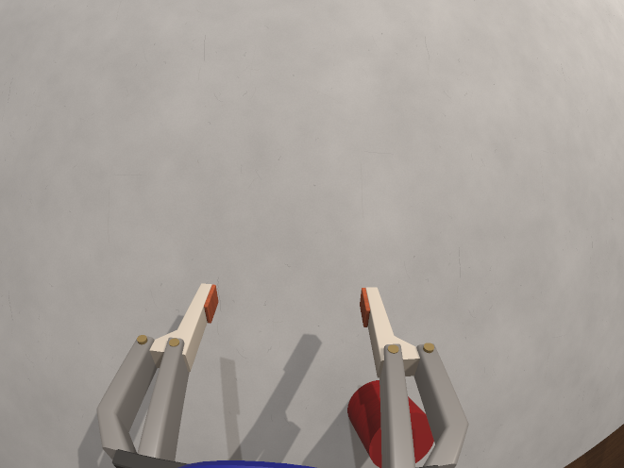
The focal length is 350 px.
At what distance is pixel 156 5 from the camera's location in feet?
0.625

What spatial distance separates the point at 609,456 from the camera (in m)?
1.324

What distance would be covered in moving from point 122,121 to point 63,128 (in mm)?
46

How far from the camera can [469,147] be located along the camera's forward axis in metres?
0.224

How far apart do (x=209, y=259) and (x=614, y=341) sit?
0.394 m

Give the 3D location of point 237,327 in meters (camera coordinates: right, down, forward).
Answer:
(-0.045, 0.056, 0.199)

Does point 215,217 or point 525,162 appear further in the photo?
point 525,162

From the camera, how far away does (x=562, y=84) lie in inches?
9.57

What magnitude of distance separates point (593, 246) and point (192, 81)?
1.169 ft

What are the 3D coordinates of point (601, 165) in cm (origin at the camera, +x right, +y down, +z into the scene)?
(28.3, -6.5, 25.0)

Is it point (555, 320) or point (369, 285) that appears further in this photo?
point (555, 320)

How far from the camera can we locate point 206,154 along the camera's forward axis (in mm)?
197

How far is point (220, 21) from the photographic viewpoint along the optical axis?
19.8cm

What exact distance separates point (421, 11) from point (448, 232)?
17.2 centimetres

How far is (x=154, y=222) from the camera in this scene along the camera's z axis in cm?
19.2

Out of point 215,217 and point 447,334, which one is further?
point 447,334

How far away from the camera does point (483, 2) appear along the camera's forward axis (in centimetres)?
23.1
